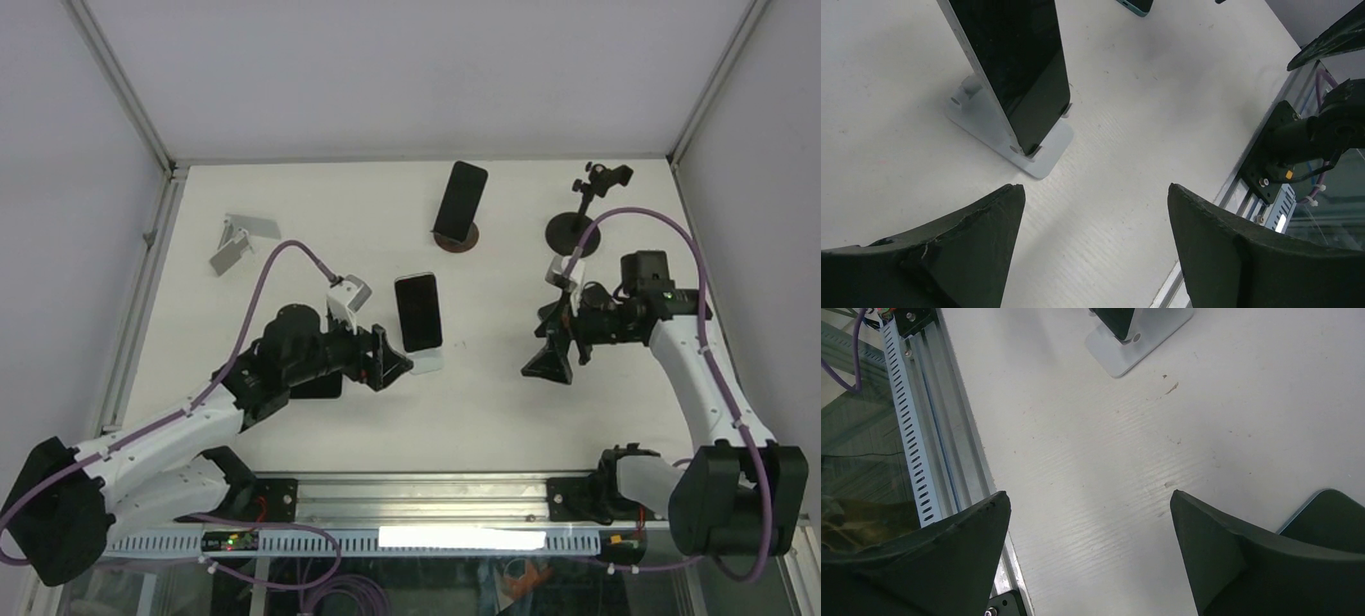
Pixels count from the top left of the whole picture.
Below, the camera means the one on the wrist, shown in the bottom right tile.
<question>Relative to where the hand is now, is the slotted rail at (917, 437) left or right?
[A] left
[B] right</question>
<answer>[A]</answer>
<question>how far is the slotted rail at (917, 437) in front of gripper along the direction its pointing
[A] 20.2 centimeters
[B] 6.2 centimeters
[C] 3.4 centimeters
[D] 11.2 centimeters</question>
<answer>[A]</answer>
